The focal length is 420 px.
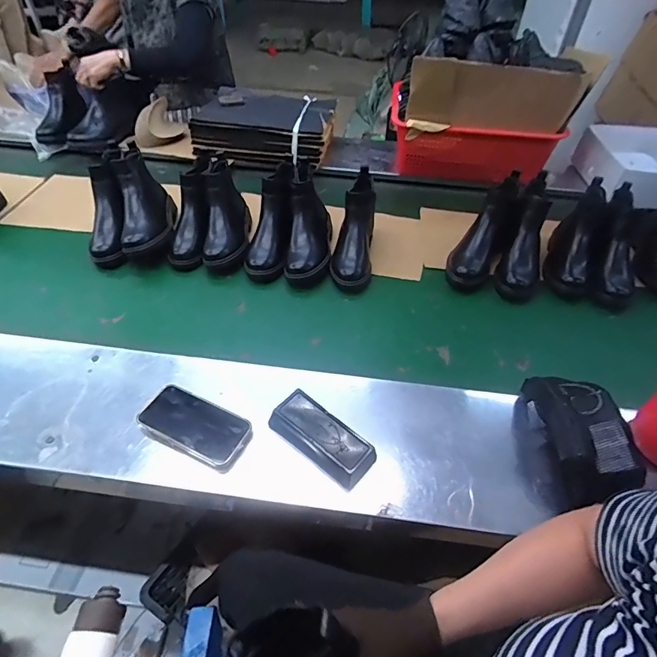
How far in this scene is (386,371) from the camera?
743 mm

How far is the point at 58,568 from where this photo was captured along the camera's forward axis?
116.7 centimetres

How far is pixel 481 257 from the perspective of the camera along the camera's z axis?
2.851ft

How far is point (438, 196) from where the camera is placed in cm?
113.0

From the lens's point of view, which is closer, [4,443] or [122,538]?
[4,443]

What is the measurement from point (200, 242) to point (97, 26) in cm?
113.5

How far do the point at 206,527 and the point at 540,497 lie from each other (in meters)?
0.73

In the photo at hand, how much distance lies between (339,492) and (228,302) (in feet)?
1.49

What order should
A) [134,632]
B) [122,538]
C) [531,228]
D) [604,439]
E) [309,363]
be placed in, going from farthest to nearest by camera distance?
[122,538], [134,632], [531,228], [309,363], [604,439]

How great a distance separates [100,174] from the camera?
36.34 inches

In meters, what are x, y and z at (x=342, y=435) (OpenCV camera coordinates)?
(0.020, 0.153, 0.597)

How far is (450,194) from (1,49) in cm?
157.5

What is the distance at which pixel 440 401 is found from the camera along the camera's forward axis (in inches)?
26.50

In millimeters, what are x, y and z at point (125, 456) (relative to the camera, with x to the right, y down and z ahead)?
(-292, 185, 605)

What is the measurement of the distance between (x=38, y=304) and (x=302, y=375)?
0.57 m

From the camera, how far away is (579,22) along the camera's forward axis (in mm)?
1060

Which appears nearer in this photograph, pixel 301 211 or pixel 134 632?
pixel 301 211

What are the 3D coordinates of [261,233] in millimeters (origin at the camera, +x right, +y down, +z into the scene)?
(-145, -207, 931)

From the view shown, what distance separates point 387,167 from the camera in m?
1.27

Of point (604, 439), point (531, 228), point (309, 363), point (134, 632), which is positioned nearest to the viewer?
point (604, 439)

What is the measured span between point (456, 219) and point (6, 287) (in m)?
1.02

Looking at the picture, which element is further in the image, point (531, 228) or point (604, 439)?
point (531, 228)

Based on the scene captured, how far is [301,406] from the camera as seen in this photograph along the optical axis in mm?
616
